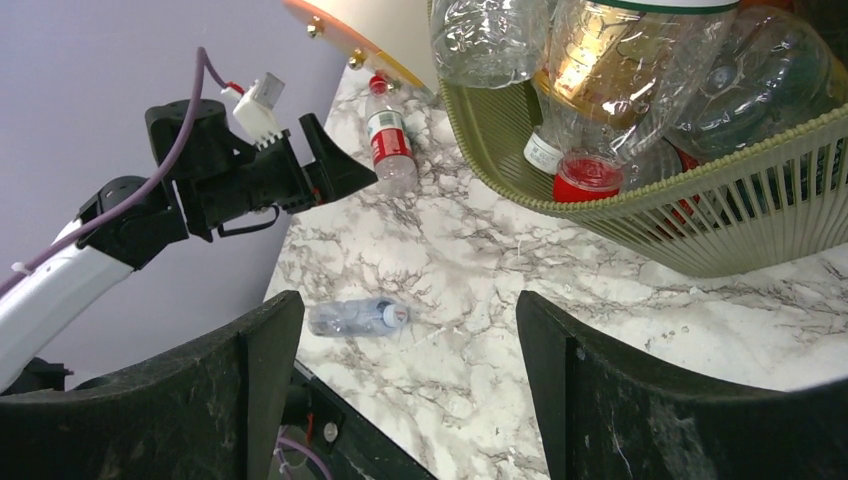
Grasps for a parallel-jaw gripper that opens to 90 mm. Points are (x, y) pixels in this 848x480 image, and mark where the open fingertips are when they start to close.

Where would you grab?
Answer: [[366, 338], [368, 293]]

